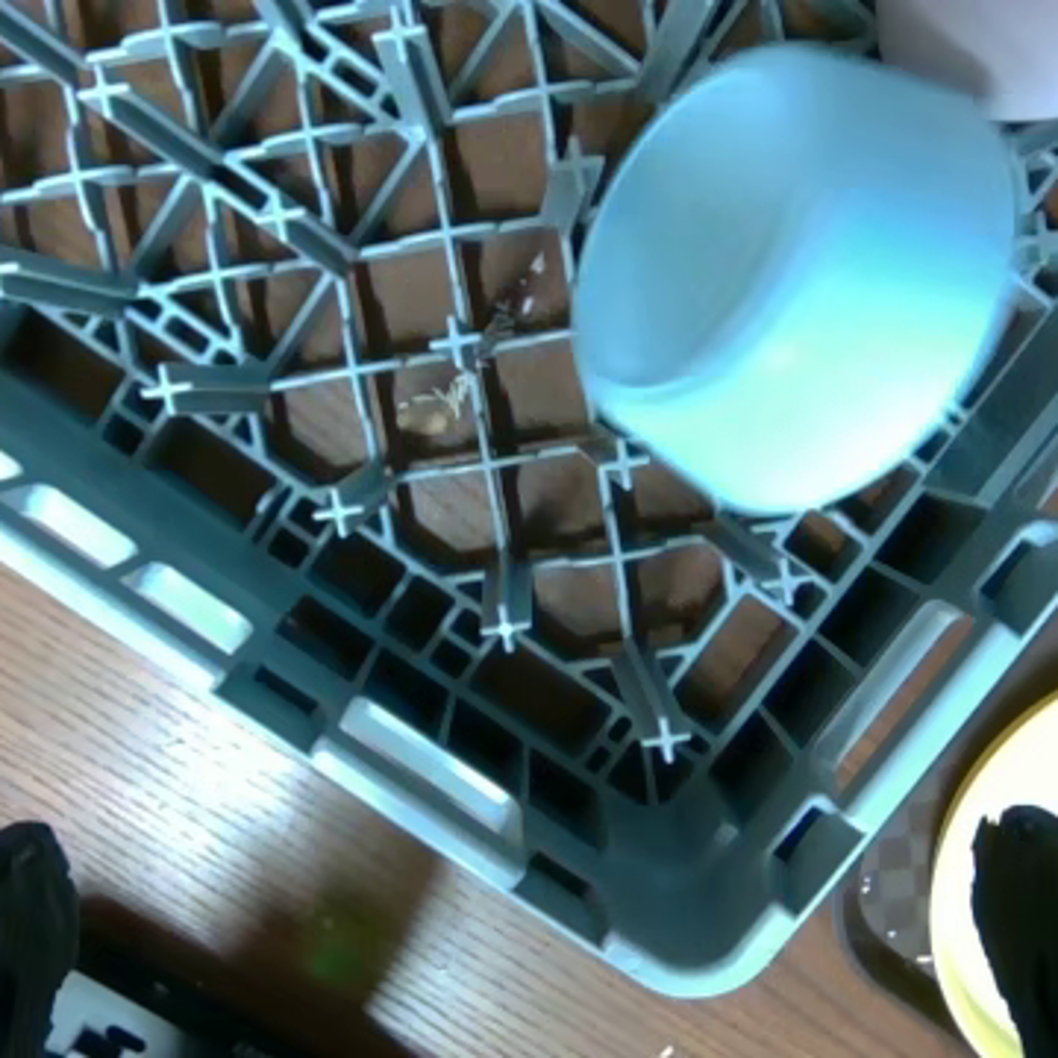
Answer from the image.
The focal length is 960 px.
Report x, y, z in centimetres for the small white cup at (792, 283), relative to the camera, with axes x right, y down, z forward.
(6.6, -5.8, 22.1)
